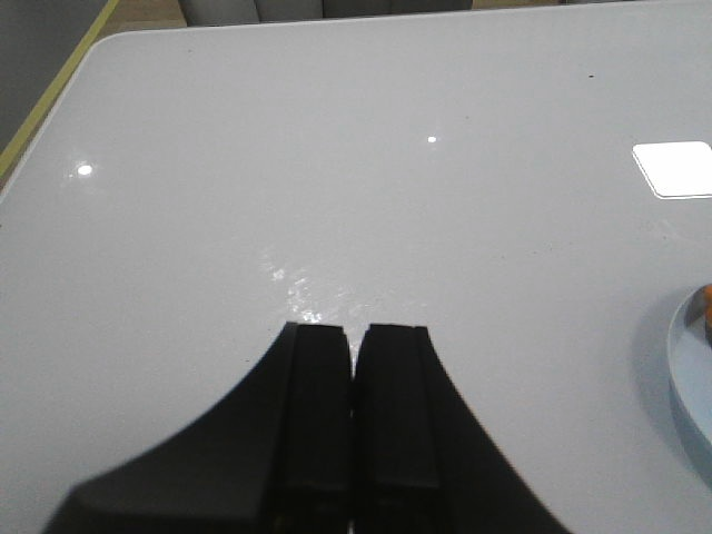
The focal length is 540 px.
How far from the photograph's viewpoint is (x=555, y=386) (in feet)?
1.223

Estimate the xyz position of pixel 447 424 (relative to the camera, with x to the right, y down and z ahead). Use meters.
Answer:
(0.014, 0.028, 0.085)

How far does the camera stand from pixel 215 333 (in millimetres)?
417

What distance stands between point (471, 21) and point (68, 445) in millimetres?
669

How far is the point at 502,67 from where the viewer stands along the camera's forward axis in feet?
2.155

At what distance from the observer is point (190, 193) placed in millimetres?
530

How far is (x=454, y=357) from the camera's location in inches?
15.41

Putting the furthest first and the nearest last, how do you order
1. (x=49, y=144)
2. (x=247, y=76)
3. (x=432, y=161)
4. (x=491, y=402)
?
(x=247, y=76) > (x=49, y=144) > (x=432, y=161) > (x=491, y=402)

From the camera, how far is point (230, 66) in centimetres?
69.1

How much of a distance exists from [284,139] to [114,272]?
0.220 metres

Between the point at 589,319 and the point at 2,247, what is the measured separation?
19.65 inches

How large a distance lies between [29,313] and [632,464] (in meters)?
0.449

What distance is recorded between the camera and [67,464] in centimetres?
35.3

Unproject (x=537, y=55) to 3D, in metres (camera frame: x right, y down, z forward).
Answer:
(0.221, -0.229, 0.672)

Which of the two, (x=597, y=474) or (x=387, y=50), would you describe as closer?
(x=597, y=474)

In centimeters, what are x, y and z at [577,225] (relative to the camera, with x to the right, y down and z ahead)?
(19.1, -1.5, 47.4)

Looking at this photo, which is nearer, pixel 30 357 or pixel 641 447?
pixel 641 447

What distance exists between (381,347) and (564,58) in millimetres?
654

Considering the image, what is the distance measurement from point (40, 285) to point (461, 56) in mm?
524

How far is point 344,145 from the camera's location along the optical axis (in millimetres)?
571

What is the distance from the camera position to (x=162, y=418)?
372 mm

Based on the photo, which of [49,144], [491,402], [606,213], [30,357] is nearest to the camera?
[491,402]
